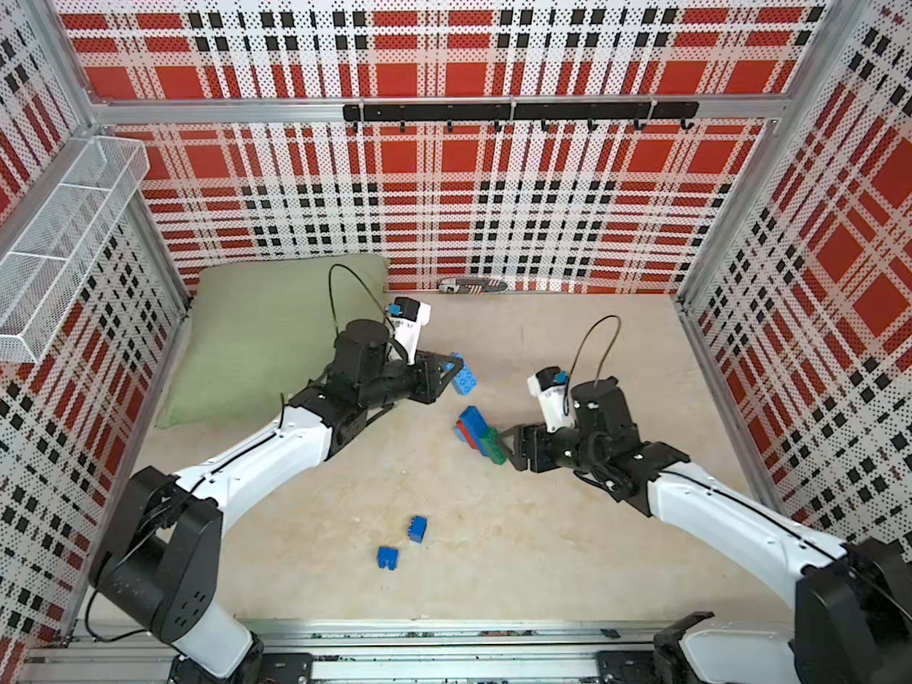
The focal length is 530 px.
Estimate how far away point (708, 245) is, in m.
1.15
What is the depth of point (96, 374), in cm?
95.9
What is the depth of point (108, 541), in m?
0.47
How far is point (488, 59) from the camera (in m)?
0.87
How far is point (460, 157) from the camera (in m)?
1.02
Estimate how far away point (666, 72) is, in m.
0.89
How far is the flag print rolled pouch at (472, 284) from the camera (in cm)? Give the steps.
Edges: (438, 284), (506, 284)
Actual span: about 15.6 cm
Span in pixels = 506 - 438 = 68 px
Distance from the camera = focal length * actual span / span in pixels = 530 * 15.6 / 68 = 121.6 cm
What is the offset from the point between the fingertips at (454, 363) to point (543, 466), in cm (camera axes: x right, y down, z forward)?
12.2, 14.4, -6.4
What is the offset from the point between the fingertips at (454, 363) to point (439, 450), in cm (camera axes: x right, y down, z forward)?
-1.6, 16.6, 16.2
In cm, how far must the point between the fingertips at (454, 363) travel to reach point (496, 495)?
26.7
